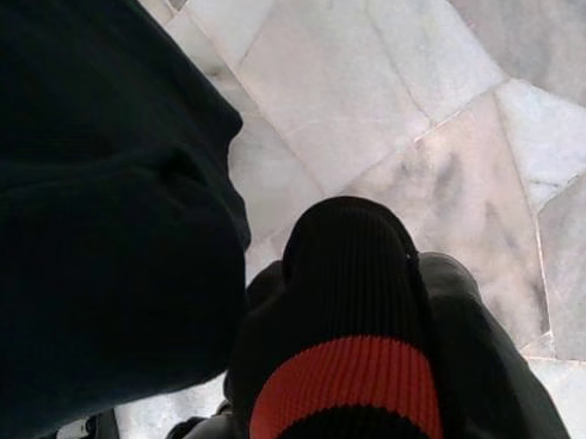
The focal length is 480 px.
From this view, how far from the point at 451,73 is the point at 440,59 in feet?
0.086

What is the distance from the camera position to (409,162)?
0.670 m

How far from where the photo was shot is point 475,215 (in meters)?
0.658

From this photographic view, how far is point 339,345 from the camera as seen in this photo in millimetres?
60

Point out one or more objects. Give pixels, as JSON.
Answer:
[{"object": "red band", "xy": [345, 402]}]

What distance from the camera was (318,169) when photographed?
67.4cm

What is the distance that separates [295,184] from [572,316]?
42.3cm

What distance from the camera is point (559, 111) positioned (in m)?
0.674

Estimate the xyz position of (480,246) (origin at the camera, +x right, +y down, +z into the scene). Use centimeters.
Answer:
(26.0, 3.7, 65.3)

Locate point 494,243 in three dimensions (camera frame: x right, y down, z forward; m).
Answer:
(0.280, 0.034, 0.652)

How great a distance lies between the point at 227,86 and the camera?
2.289 feet

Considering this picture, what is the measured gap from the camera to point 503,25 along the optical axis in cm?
69.3

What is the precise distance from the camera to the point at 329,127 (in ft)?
2.237

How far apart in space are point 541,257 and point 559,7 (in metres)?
0.373

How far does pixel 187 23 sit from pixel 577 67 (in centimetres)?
57.0
